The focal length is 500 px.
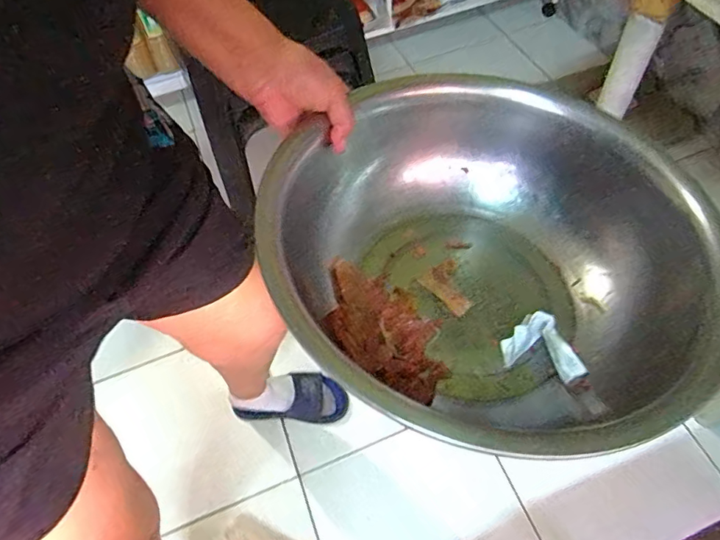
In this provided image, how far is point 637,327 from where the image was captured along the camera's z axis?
445 mm

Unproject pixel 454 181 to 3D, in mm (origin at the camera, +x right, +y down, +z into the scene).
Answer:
(106, -99, 555)

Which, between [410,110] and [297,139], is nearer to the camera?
[297,139]

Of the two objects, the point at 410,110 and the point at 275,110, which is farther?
the point at 410,110

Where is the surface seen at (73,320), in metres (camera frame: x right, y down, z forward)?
(-0.236, 0.041, 0.421)

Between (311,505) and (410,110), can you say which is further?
(311,505)

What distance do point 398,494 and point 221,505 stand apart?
35.8cm

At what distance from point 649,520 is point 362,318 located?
2.841ft

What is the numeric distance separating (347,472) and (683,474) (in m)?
0.681

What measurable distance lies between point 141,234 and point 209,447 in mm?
776

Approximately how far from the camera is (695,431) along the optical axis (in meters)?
1.010

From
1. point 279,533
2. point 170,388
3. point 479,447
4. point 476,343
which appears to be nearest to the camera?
point 479,447

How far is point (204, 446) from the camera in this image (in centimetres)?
107.2

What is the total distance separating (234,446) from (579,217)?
2.835 ft

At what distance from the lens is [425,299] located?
489mm

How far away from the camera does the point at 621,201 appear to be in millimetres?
480

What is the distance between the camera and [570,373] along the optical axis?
42.9 centimetres

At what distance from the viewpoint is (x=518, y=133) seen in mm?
516

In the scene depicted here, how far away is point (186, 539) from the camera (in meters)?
0.977

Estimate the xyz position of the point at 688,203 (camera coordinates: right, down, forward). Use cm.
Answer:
(28.6, -5.8, 42.4)

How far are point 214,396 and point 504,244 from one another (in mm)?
802

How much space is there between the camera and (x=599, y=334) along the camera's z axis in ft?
1.529

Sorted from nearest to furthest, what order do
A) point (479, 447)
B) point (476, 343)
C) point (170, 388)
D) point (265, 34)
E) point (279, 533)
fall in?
point (479, 447)
point (265, 34)
point (476, 343)
point (279, 533)
point (170, 388)
